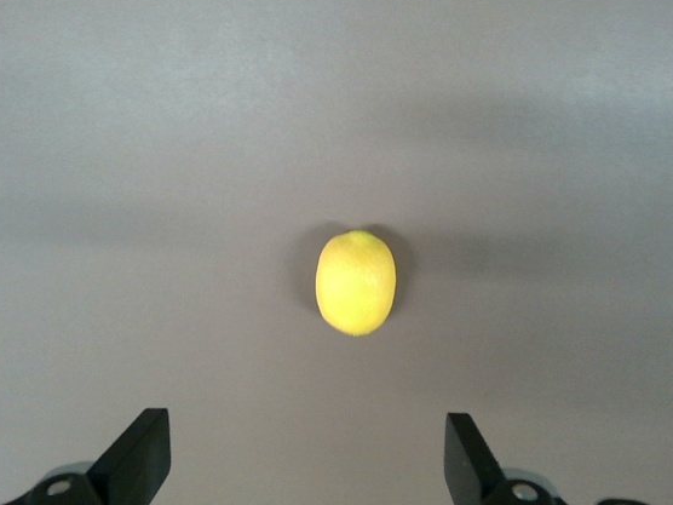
1. Tell me the distance between the camera and the lemon at pixel (356, 283).
[A] 18.2 centimetres [B] 64.4 centimetres [C] 34.2 centimetres [D] 121.1 centimetres
C
2. Guess how far the spot at (219, 420) is from the lens.
[A] 26.3 centimetres [B] 45.6 centimetres
B
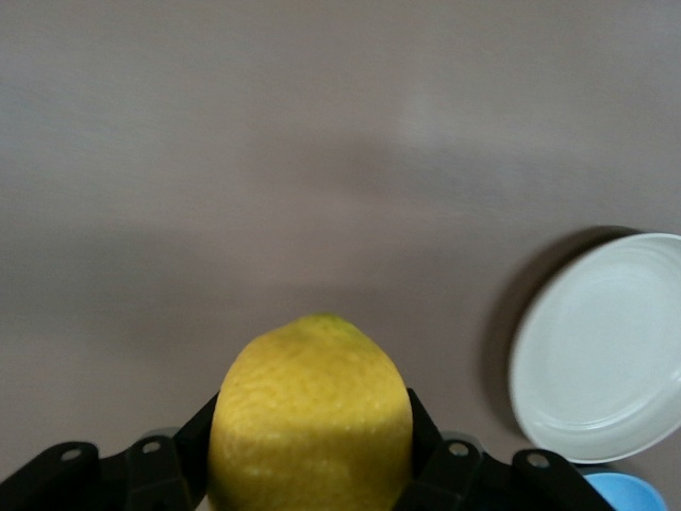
3. Tell me the distance between the camera and the beige plate at pixel (604, 351).
[A] 67.1 centimetres [B] 16.0 centimetres [C] 137.2 centimetres [D] 32.8 centimetres
D
4. Guess how far the lemon at pixel (311, 415) is from the lens.
[A] 5.5 centimetres [B] 10.4 centimetres [C] 2.9 centimetres
B
